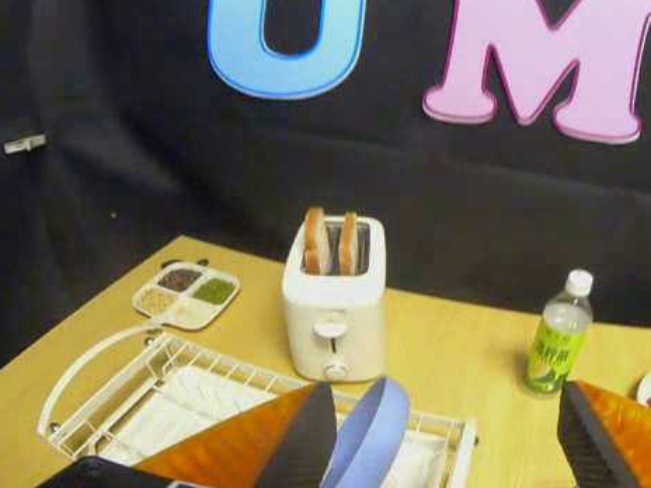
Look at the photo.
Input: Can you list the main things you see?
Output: Toaster with bread, bottle, divided tray, dish rack, blue bowl, wall letters
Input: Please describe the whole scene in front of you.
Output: I'm looking at a light wooden table set against a dark backdrop with large blue and pink letters on it. A white toaster holding slices of bread stands near the middle, with a divided tray of small grains or beans to its left and a green-labelled bottle to its right. In front is a white wire dish rack, and a blue bowl-like dish is by my orange and black gripper fingers.
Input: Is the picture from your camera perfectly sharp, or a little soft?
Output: A little soft
Input: Which is further off, the surface at (198, 373) or the green-labelled bottle near (559, 337)?
Output: It's the surface at (198, 373).
Input: In this picture, how far from the camera is the divided tray near (187, 293), in inches?
Output: That's 28.8 in.
Input: How far from the camera would you say the white toaster near (334, 312) is, in inches?
Output: About 19.8 in.
